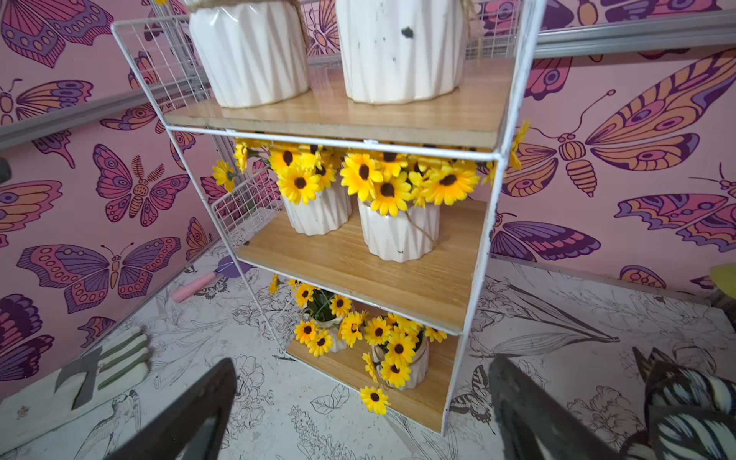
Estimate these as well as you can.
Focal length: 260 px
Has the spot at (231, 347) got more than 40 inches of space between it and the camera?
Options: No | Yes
No

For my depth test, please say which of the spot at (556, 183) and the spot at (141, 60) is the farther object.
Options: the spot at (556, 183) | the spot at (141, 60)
the spot at (141, 60)

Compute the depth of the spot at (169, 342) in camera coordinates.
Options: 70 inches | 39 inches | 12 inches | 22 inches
22 inches

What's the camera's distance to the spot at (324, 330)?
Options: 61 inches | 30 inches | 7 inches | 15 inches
15 inches

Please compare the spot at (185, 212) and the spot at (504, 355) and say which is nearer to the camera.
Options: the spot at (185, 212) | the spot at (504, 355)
the spot at (504, 355)

